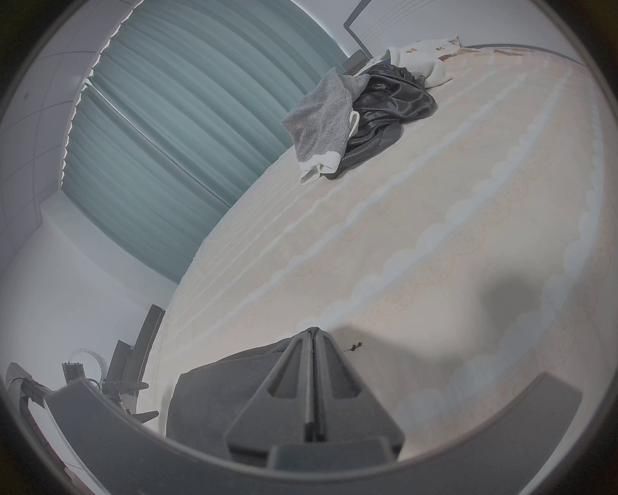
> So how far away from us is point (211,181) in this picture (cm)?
139 cm
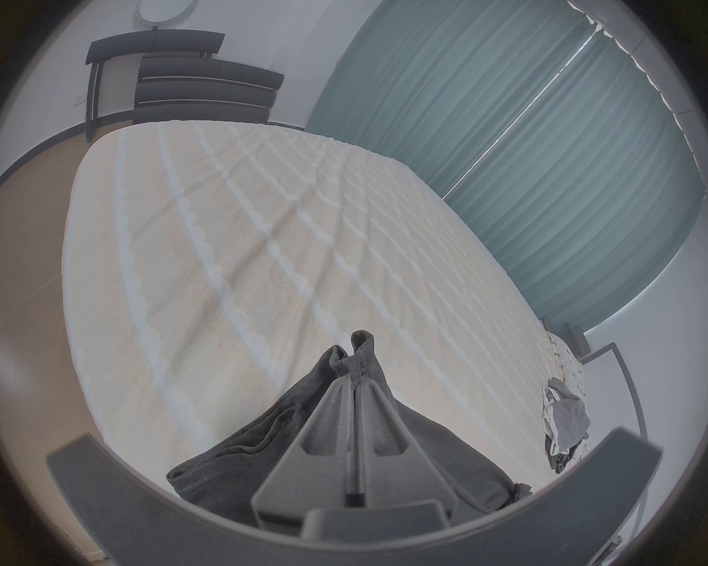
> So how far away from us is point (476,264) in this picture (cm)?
66 cm
